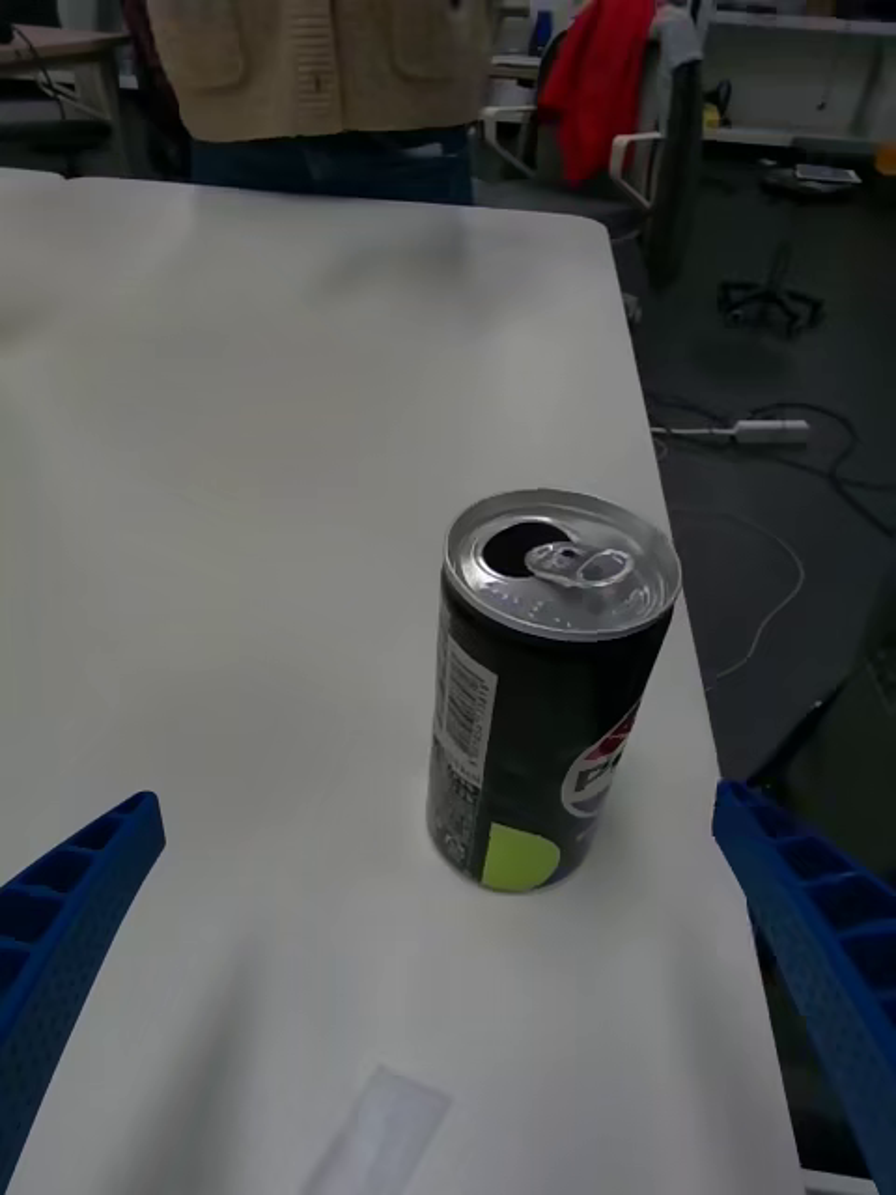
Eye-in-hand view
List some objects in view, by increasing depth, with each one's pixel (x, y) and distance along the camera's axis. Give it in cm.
1. black soda can: [557, 607]; 15.2 cm
2. clear tape piece: [389, 1126]; 16.8 cm
3. white power strip: [742, 432]; 203.0 cm
4. red jacket: [592, 86]; 213.5 cm
5. office chair: [648, 187]; 226.1 cm
6. office chair: [770, 303]; 275.1 cm
7. black chair base: [768, 305]; 277.8 cm

